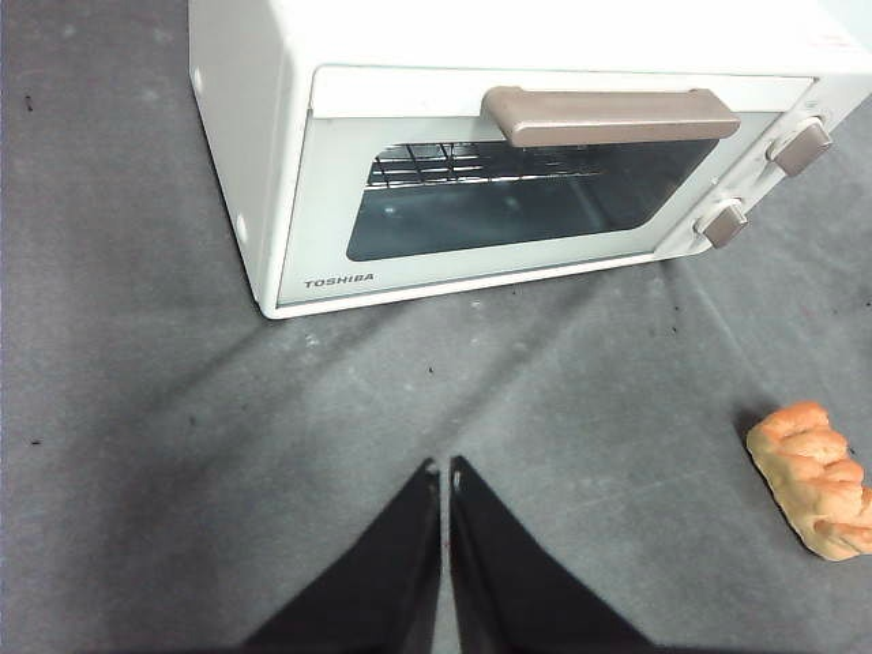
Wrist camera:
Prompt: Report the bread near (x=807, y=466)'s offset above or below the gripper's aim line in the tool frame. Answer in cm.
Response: Move the gripper 15.6 centimeters down.

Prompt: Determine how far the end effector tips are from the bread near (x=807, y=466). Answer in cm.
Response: Around 36.8 centimeters, I'd say.

